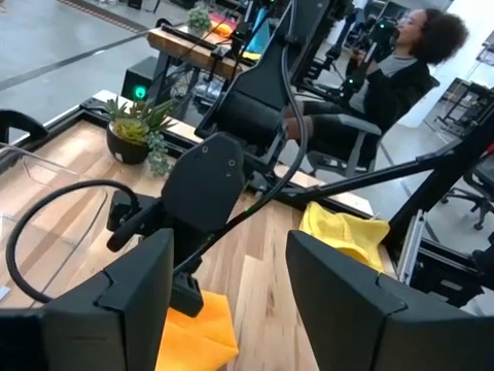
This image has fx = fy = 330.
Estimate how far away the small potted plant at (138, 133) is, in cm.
64.4
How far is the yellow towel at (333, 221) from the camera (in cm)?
71.2
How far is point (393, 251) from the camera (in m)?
0.71
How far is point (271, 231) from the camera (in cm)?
64.2
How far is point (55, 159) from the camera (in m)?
0.59
